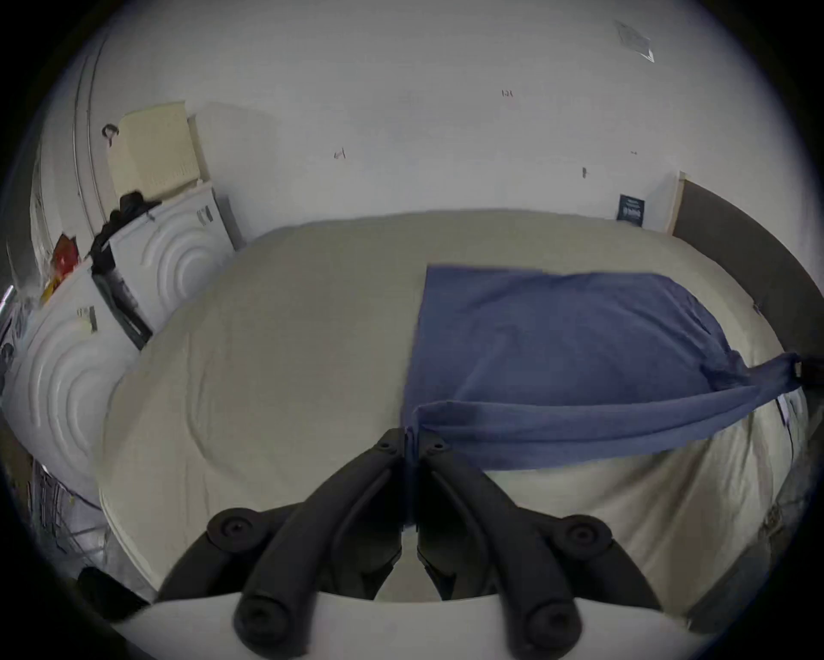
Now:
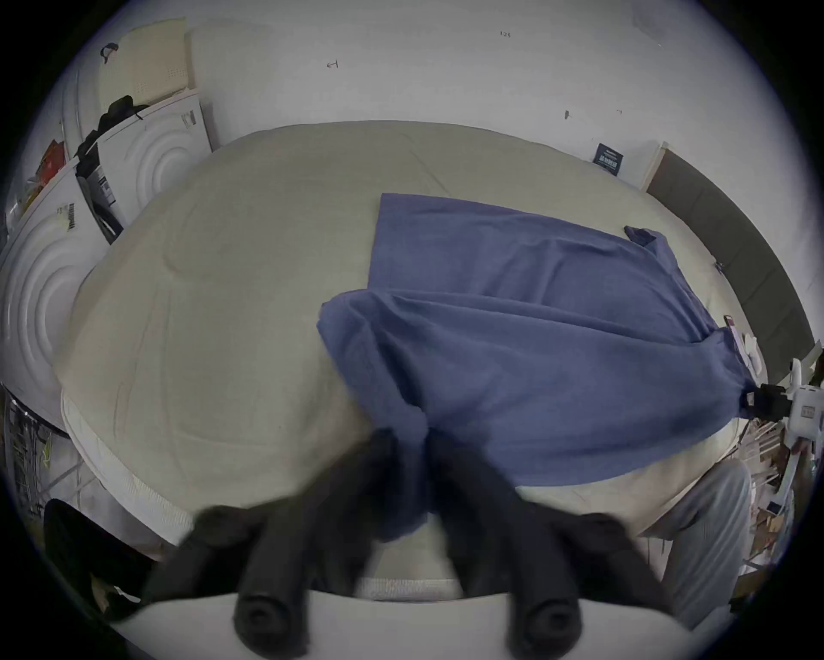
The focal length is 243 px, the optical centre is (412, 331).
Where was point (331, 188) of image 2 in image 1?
[348, 353]
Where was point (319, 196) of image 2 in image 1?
[336, 366]
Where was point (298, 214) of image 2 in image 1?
[316, 395]
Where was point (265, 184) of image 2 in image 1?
[282, 329]
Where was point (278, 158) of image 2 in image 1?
[296, 283]
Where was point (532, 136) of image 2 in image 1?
[553, 203]
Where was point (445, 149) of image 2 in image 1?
[467, 261]
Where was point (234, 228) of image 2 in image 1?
[256, 399]
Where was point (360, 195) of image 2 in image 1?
[378, 369]
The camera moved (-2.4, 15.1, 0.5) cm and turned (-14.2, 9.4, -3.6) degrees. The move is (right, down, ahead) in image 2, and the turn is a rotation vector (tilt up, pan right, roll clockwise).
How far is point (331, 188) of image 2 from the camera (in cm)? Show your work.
Match in image 1: (348, 353)
Lens distortion: too large to triangulate
Estimated depth ≈ 30.3 cm
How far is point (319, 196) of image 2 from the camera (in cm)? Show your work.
Match in image 1: (336, 366)
Lens distortion: too large to triangulate
Estimated depth ≈ 29.1 cm
